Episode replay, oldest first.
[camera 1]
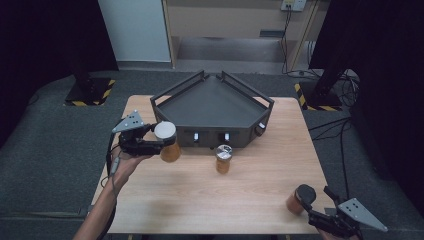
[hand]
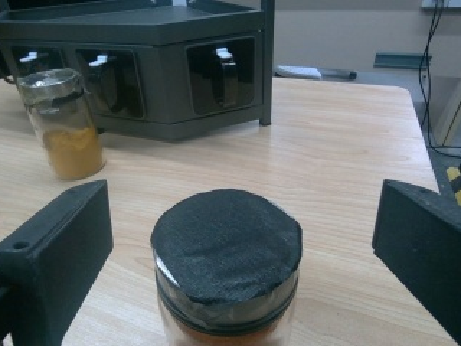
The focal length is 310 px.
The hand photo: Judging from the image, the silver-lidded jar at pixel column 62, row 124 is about thirteen centimetres long.
